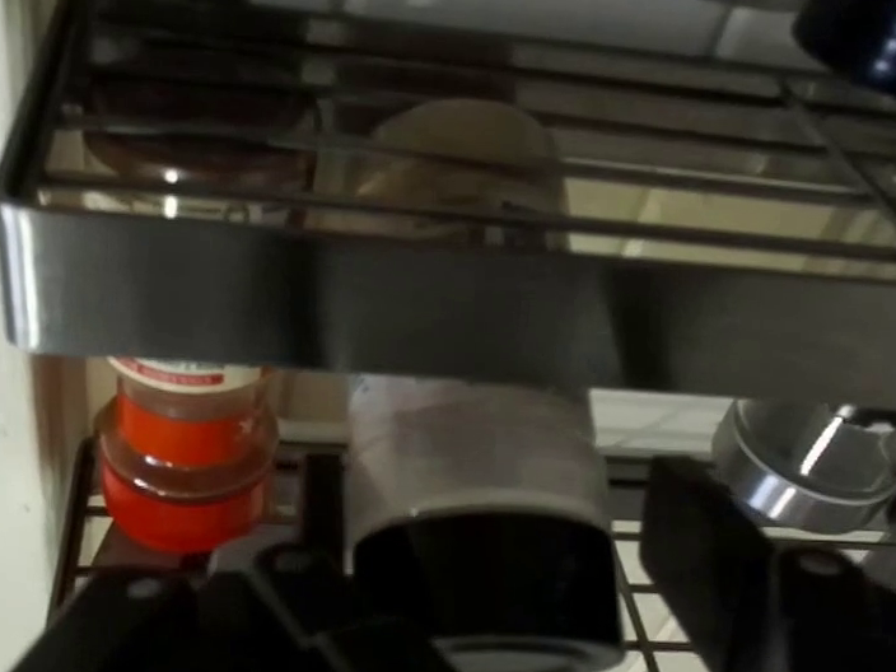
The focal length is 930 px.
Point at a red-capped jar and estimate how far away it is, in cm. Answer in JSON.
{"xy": [185, 455], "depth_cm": 21.2}
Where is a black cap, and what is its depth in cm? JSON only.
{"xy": [489, 587], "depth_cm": 13.7}
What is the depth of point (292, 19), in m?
0.187
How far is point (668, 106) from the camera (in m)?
0.196
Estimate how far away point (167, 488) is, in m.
0.217
